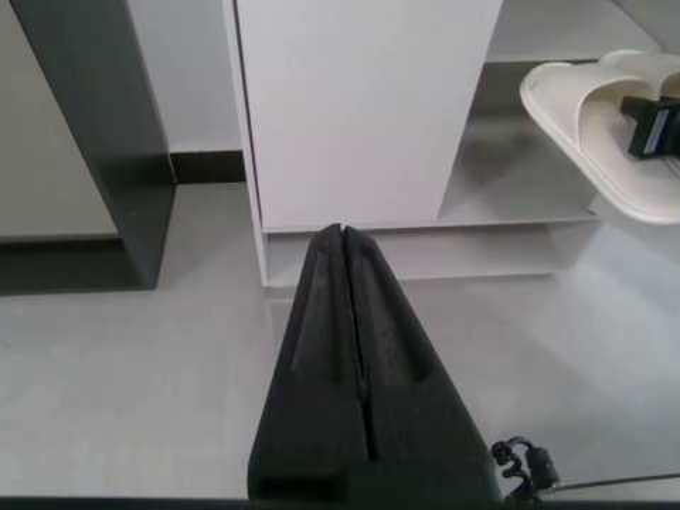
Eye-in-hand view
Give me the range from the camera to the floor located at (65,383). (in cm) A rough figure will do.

About 67 cm from the camera.

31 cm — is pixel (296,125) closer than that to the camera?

no

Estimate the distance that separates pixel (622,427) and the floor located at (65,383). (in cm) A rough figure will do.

I get 83 cm.

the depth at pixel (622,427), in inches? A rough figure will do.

27 in.

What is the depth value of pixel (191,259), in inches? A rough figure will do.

Somewhere near 33 in.

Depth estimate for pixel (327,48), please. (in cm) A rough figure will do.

49 cm.

